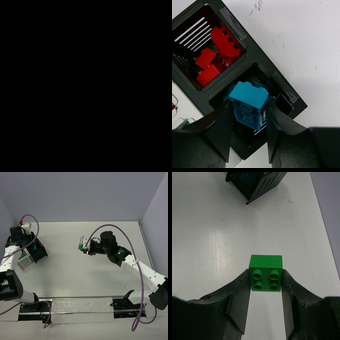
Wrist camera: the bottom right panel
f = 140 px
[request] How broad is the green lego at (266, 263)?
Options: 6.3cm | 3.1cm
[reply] 3.1cm
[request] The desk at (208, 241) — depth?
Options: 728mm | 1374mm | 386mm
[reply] 386mm
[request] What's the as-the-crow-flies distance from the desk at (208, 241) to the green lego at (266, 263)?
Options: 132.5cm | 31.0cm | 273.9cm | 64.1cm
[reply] 31.0cm
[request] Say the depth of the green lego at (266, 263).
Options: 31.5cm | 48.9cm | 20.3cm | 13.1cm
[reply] 13.1cm
